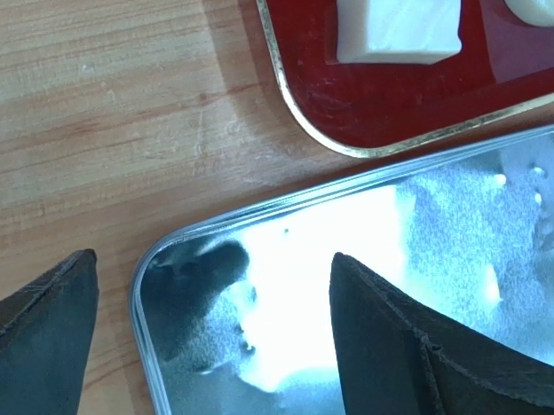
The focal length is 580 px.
ok so the shiny tin lid seen at (440, 246) and point (35, 229), which one is further away from the camera in this shot
the shiny tin lid seen at (440, 246)

ok so point (339, 207) and point (7, 138), which one is further away from the camera in this shot
point (339, 207)

i need the depth for point (121, 352)
6.8 inches

dist point (249, 277) to point (339, 207)?
1.5 inches

What's the range from the camera to point (97, 358)?
6.7 inches

Estimate depth: point (249, 277).
7.2 inches

